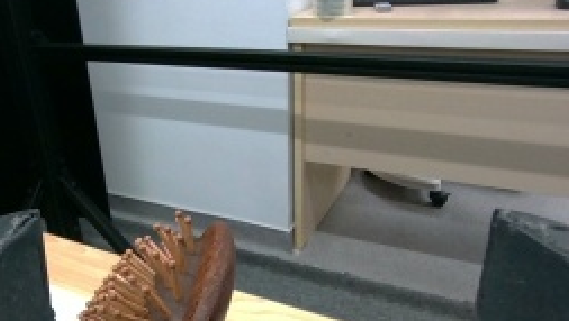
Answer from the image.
What's nearer the camera in this picture, pixel (x=417, y=59) or pixel (x=516, y=115)? pixel (x=417, y=59)
Guess how far pixel (x=480, y=182) is from the lens. Give it in metres. 1.35 m
How far is pixel (x=109, y=3) from where the picture was taken (metres)? 1.50 m
Which is closer to where the photo was taken from, pixel (x=441, y=239) or pixel (x=21, y=129)? pixel (x=21, y=129)
Work out how far pixel (x=536, y=54) is from the camera's viewpoint. Give it in metres. 1.12 m
If you stretched a string from pixel (x=109, y=3) straight to pixel (x=516, y=115), how long would it be (metres)? 1.18 m
